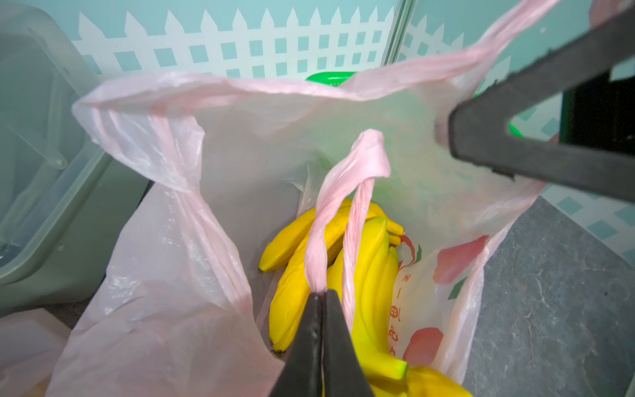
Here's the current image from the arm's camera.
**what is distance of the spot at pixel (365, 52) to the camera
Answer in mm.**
673 mm.

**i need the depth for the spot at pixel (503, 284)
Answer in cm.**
33.0 cm.

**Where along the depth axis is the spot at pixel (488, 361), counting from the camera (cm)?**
26.7 cm.

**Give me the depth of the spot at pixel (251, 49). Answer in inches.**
19.8 in.

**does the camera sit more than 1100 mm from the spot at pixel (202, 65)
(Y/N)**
N.

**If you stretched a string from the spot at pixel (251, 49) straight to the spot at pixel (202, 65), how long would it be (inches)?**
4.4 in.

